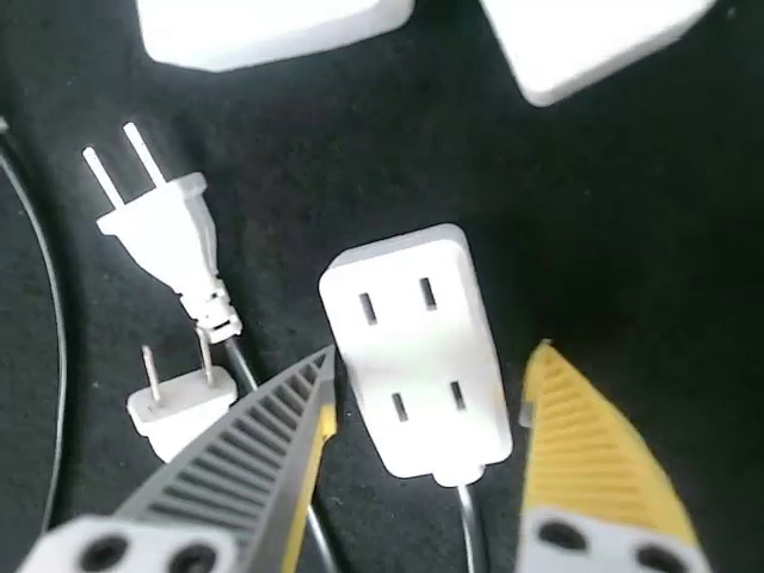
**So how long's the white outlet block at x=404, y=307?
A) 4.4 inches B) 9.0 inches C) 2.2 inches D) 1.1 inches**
C) 2.2 inches

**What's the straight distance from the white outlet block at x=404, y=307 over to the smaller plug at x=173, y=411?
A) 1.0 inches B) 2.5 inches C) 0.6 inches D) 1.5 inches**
B) 2.5 inches

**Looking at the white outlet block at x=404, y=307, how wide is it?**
1.2 inches

